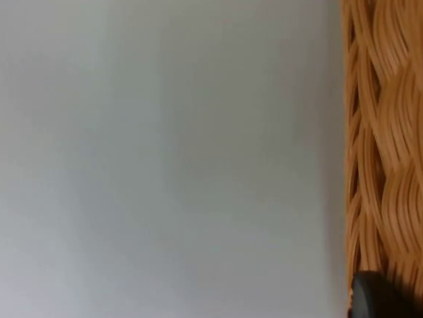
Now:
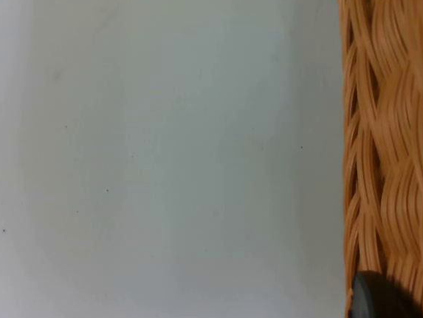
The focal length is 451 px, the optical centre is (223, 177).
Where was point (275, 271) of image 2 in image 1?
out of view
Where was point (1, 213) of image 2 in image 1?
out of view
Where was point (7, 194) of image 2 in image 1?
out of view
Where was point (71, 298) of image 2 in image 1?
out of view
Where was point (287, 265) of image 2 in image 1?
out of view
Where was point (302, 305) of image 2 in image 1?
out of view
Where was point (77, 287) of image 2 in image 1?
out of view
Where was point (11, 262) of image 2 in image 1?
out of view
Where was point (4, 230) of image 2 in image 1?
out of view
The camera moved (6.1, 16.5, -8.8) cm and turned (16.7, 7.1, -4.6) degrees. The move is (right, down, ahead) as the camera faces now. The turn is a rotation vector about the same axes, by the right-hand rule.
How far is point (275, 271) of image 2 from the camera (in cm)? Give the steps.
Match in image 1: out of view, so can't triangulate
Estimated depth ~ 31.5 cm
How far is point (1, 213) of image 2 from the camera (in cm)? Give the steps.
Match in image 1: out of view, so can't triangulate
Estimated depth ~ 25.9 cm
